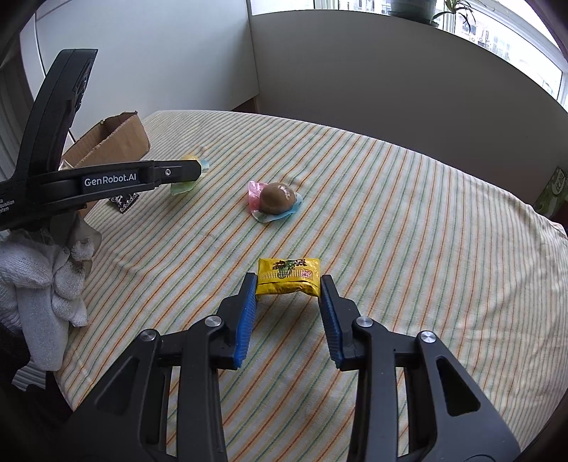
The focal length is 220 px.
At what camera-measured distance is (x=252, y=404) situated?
0.09 meters

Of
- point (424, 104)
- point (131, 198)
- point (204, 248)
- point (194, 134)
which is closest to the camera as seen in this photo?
point (204, 248)

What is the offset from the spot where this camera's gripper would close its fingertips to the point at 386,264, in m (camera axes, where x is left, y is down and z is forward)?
(-0.067, -0.010, 0.007)

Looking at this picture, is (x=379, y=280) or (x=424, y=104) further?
(x=424, y=104)

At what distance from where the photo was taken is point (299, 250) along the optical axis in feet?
0.49

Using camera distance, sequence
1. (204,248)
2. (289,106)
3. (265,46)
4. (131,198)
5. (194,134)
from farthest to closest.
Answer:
(289,106) → (265,46) → (194,134) → (131,198) → (204,248)

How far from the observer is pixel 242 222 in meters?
0.17

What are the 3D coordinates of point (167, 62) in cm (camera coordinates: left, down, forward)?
(28.4, -38.9, 35.7)

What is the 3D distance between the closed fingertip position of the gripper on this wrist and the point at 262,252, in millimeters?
33

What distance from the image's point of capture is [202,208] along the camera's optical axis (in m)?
0.18

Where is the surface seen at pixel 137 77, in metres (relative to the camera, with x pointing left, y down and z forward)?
(0.326, -0.325, 0.316)

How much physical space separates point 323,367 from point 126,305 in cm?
14.6

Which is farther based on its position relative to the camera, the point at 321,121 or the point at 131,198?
the point at 321,121

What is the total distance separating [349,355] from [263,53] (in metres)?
0.80

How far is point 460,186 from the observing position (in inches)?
6.80

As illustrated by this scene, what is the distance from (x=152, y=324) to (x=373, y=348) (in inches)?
5.40

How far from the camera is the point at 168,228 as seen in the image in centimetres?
17.1

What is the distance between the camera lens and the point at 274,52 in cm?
54.7

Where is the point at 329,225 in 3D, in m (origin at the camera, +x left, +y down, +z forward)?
(-0.033, 0.000, 0.160)

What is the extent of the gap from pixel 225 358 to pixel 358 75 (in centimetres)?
67.7

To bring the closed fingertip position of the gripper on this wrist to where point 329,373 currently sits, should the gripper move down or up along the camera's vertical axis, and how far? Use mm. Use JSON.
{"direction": "down", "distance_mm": 45}

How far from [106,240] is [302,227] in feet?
0.64

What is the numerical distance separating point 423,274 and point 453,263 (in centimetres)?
3.1

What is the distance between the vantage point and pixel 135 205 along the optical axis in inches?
7.70

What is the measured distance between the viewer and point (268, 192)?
16.5 cm

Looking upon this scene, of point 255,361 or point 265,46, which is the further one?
point 265,46

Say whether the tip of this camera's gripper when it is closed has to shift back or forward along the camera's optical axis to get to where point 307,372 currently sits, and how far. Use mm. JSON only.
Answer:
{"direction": "back", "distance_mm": 30}
